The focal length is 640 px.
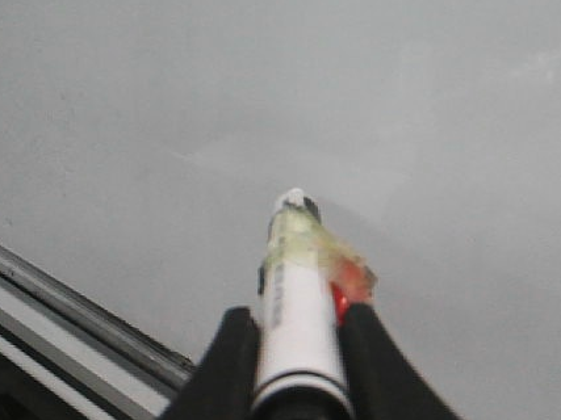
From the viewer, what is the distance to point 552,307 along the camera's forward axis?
20.4 cm

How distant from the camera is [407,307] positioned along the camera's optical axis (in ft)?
0.787

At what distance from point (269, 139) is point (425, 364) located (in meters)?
0.104

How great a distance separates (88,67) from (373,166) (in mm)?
151

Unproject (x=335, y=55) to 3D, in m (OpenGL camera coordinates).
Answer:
(0.019, 0.052, -0.214)

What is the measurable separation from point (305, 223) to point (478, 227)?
0.079 m

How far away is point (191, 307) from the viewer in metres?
0.325

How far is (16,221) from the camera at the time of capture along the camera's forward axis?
40.5 cm

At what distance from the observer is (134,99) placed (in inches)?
11.29

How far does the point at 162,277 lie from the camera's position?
0.330 m

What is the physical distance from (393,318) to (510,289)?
51 millimetres

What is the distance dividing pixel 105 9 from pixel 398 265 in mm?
163

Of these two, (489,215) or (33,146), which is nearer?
(489,215)

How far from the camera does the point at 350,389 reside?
91mm

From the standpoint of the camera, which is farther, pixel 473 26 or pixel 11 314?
pixel 11 314

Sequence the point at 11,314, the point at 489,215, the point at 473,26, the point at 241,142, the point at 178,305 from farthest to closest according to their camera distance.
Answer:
the point at 11,314 → the point at 178,305 → the point at 241,142 → the point at 489,215 → the point at 473,26

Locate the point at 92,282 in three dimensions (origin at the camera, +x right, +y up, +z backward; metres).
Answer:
(-0.107, -0.041, -0.376)

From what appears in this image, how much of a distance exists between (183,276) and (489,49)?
190 mm

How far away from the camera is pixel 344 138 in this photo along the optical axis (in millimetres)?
226

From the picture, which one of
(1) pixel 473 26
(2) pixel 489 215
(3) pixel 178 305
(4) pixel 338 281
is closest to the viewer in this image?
(4) pixel 338 281

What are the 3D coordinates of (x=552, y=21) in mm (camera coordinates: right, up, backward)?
(73, 51, -170)

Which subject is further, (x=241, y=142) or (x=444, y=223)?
(x=241, y=142)

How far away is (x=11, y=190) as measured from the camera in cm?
39.3
